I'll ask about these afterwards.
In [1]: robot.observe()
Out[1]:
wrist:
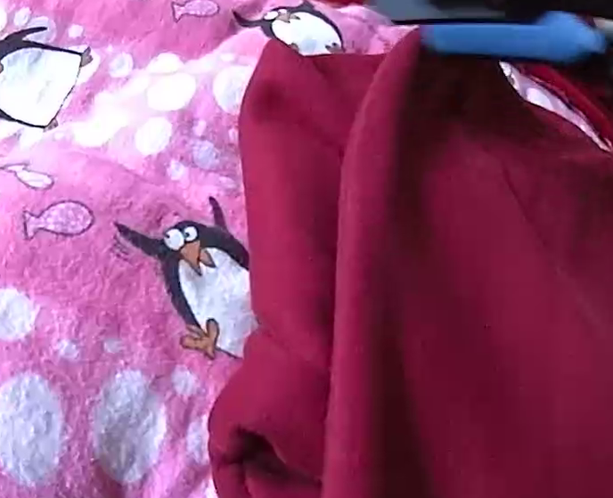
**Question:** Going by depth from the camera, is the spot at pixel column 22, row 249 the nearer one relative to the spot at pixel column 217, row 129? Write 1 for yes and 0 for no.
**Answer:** 1

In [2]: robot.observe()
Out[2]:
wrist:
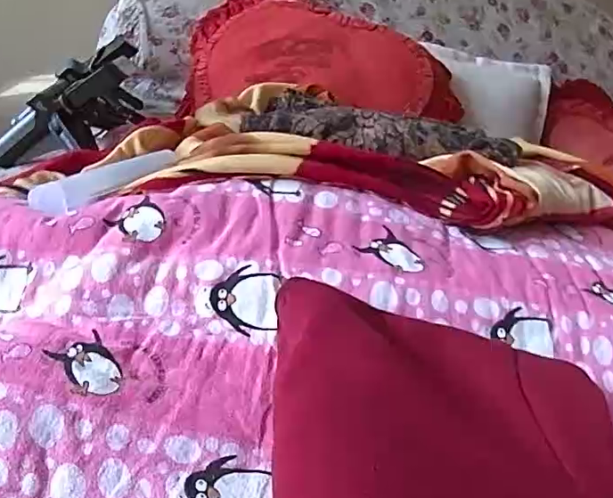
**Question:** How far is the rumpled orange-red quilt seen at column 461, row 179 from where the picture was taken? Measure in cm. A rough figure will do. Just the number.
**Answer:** 50

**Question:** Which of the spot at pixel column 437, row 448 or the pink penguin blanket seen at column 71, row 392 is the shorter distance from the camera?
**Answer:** spot at pixel column 437, row 448

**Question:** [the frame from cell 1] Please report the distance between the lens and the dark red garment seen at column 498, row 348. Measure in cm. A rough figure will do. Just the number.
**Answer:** 14

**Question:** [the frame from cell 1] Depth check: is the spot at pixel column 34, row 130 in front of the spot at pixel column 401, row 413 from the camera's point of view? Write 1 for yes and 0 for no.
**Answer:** 0

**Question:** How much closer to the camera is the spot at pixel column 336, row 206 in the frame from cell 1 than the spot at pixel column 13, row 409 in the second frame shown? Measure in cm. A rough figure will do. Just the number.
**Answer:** 9

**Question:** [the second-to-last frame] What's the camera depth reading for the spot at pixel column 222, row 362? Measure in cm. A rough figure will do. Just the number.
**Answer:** 13

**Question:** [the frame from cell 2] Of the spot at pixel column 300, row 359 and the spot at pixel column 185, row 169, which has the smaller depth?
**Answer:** spot at pixel column 300, row 359

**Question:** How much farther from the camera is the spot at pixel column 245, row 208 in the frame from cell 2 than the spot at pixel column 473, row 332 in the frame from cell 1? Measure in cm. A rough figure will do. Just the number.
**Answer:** 27

